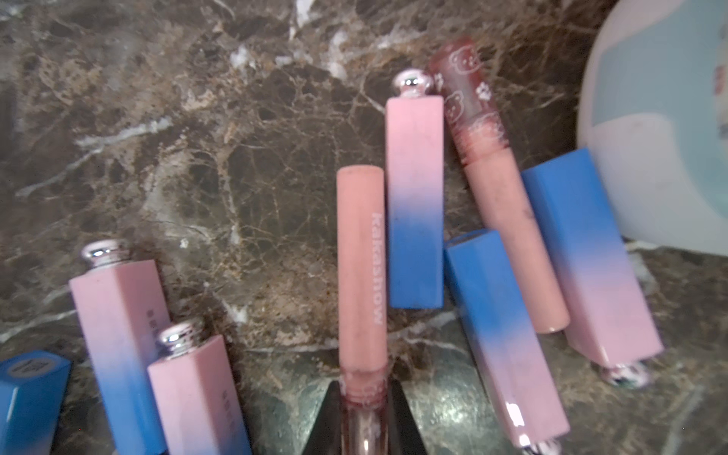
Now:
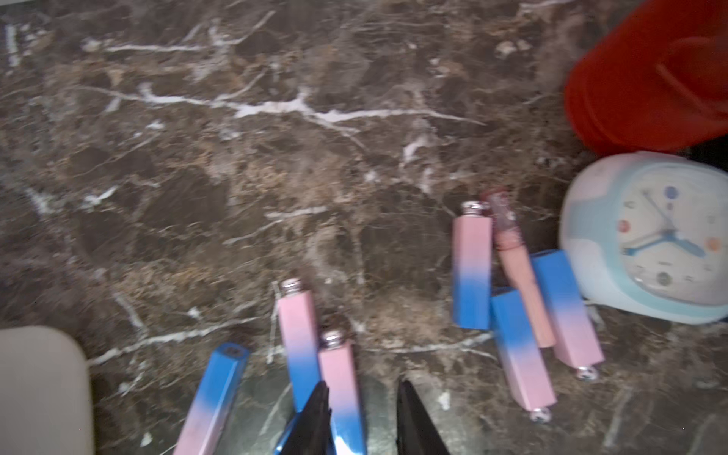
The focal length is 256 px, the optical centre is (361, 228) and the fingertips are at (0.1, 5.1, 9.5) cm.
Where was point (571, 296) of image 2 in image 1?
[601, 235]
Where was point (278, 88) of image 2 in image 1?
out of view
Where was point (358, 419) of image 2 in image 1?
out of view
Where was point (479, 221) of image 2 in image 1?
[422, 107]
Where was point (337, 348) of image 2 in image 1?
[182, 354]
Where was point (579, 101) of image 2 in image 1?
out of view
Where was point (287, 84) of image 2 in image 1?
out of view
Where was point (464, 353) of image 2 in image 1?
[411, 346]
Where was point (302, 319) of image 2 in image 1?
[113, 312]
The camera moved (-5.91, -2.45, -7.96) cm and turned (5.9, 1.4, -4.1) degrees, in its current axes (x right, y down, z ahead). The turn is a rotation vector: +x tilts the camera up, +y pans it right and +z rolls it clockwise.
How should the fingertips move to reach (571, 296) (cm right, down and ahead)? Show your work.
Same point in image 1: (601, 235)
Lens distortion: small
Without the rotation = (601, 235) rotated by (-5.9, -1.4, 4.1) degrees = (590, 278)
Parallax in x = 590 - 571 = 19 px
Pixels from centre = 590 - 361 = 229 px
Depth = (focal length × move right - pixels from centre × move ahead) / parallax = (256 × (-5.91) - 229 × (-7.96)) / 19 = (-1512.96 - (-1822.84)) / 19 = 309.88 / 19 = 16.3 cm
Right of the camera ≈ 13.4 cm
Down from the camera ≈ 4.0 cm
From the fingertips = (right, down, depth) - fingertips = (13.4, 4.0, 16.3) - (0.1, 5.1, 9.5) = (13.3, -1.1, 6.8) cm
Would closing now pinch that exact spot? no
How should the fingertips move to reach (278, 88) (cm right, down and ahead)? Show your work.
Same point in image 1: out of view, so can't triangulate
Depth by eye ≈ 20.8 cm
Right of the camera ≈ -6.8 cm
Down from the camera ≈ -10.6 cm
From the fingertips = (right, down, depth) - fingertips = (-6.8, -10.6, 20.8) - (0.1, 5.1, 9.5) = (-6.9, -15.7, 11.3) cm
Would closing now pinch that exact spot? no
